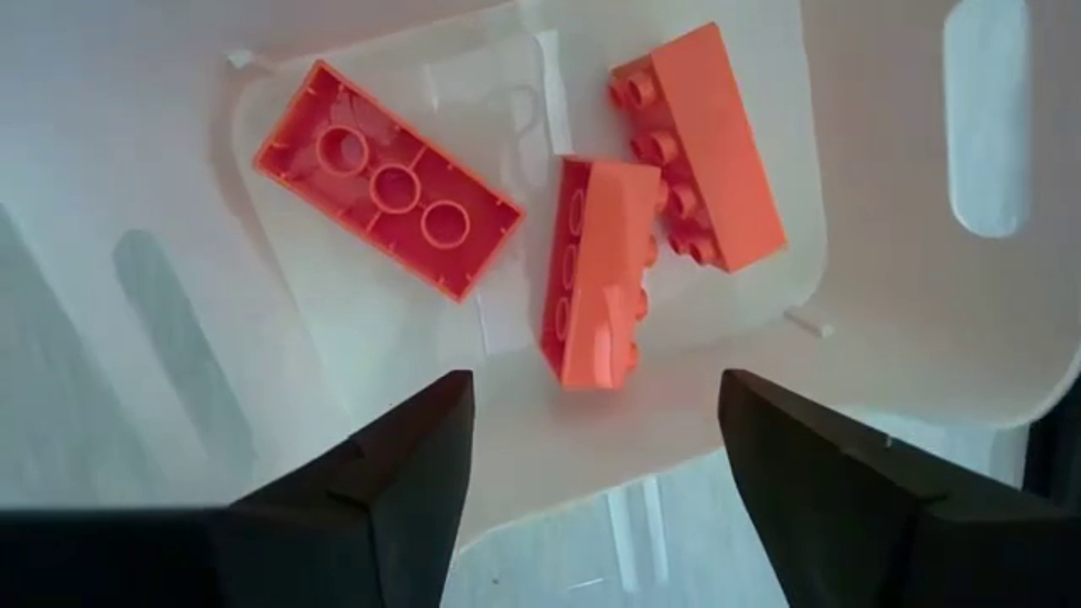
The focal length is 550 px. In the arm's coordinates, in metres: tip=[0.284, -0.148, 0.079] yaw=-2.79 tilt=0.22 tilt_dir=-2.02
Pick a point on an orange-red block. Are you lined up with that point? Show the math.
Orange-red block: at (673, 90)
Where the gripper would land: (534, 313)
Gap right in the image ≈ 0.033 m
Gap up in the image ≈ 0.067 m
Image right, in the arm's axes = (cos(yaw), sin(yaw)) = (cos(-2.79), sin(-2.79)) = (-0.939, -0.344)
Image up, in the arm's axes = (-sin(yaw), cos(yaw)) = (0.344, -0.939)
Move = gap right × image right + gap up × image up = 0.033 × (-0.939, -0.344) + 0.067 × (0.344, -0.939) = (-0.008, -0.074) m
Target = tip + move = (0.284, -0.148) + (-0.008, -0.074) = (0.276, -0.222) m
Length of the move = √((-0.008)² + (-0.074)²) = 0.074 m
Lined up (within 0.02 m)? 0.074 ≥ 0.02, so no
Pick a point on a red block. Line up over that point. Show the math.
Red block: at (343, 152)
Where the gripper would land: (534, 313)
Gap right in the image ≈ -0.054 m
Gap up in the image ≈ 0.050 m
Image right, in the arm's axes = (cos(yaw), sin(yaw)) = (cos(-2.79), sin(-2.79)) = (-0.939, -0.344)
Image up, in the arm's axes = (-sin(yaw), cos(yaw)) = (0.344, -0.939)
Move = gap right × image right + gap up × image up = -0.054 × (-0.939, -0.344) + 0.050 × (0.344, -0.939) = (0.068, -0.028) m
Target = tip + move = (0.284, -0.148) + (0.068, -0.028) = (0.352, -0.176) m
Length of the move = √(0.068² + (-0.028)²) = 0.074 m
Lined up to begin with (within 0.02 m)? 0.074 ≥ 0.02, so no
